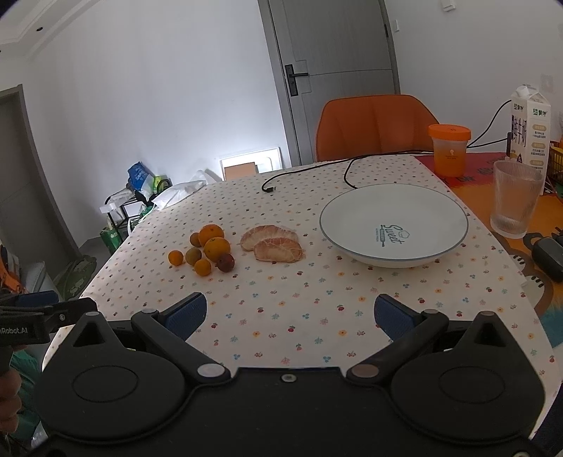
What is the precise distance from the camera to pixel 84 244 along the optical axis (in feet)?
7.459

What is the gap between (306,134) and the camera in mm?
1821

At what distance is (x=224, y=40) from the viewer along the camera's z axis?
146.5 centimetres

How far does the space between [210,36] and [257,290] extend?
6.336 feet

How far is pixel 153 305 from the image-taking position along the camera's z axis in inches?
12.84

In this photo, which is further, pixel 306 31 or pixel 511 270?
pixel 306 31

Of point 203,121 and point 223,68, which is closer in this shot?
point 223,68

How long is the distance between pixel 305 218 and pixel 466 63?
3.569ft

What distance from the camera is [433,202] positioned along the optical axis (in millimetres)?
366

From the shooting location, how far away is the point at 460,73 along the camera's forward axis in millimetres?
861

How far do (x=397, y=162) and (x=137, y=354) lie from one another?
679mm

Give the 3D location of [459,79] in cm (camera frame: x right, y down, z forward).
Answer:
(79.9, -71.7, 88.8)

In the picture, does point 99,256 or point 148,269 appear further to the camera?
point 99,256

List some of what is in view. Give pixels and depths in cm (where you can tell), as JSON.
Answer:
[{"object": "milk carton", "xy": [530, 130]}, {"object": "orange-lidded cup", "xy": [449, 149], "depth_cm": 47.4}, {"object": "ribbed glass", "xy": [516, 199]}, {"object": "white plate", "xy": [394, 225], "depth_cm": 37.5}]

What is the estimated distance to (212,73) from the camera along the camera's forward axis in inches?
62.89

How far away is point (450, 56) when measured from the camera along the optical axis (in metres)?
0.870

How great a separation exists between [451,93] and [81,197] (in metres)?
3.155

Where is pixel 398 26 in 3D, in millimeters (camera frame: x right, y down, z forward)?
(730, -1375, 1238)
